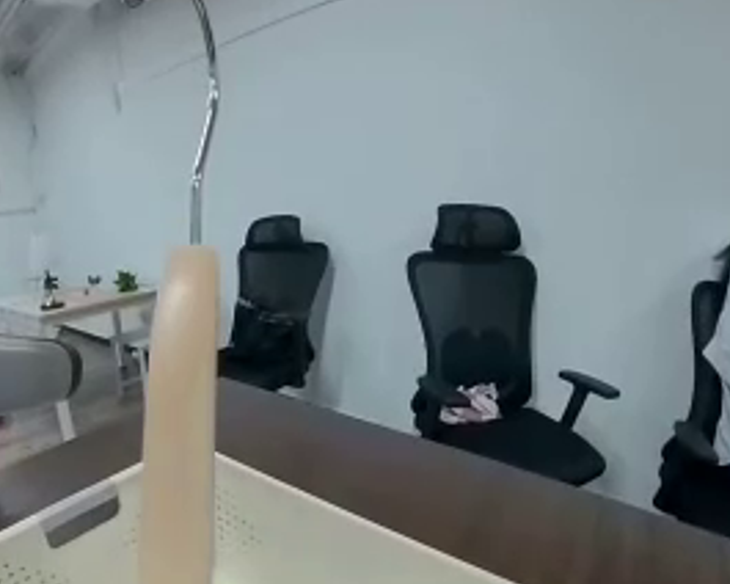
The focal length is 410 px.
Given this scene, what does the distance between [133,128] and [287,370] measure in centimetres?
221.6

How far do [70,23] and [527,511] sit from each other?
4.548 m

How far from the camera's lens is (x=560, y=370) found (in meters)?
1.604

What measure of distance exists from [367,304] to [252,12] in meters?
1.699

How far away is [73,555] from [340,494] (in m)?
0.360

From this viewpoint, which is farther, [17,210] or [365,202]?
[17,210]

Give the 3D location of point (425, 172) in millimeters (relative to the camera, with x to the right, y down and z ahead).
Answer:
(268, -507, 1909)

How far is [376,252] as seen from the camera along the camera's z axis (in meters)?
2.063

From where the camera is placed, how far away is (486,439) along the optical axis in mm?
1392

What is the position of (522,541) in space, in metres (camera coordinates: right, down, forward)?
(0.208, 0.279, 0.467)

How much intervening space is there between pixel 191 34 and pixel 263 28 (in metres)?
0.578

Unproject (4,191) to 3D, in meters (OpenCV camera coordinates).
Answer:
(-3.585, -1.311, 3.336)

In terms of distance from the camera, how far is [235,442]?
63.0cm

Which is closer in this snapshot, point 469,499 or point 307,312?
point 469,499

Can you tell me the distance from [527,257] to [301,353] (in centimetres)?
101.9

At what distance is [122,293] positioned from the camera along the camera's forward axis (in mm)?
2071

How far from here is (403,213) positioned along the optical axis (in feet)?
6.499

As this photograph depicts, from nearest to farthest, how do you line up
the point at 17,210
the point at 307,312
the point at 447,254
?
the point at 447,254 < the point at 307,312 < the point at 17,210

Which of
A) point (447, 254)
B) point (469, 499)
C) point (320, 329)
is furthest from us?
point (320, 329)

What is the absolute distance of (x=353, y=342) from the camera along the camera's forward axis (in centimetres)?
217.4

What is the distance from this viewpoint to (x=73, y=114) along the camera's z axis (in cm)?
311.3

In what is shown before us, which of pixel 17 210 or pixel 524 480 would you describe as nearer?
pixel 524 480

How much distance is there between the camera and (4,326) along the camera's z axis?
1859 mm
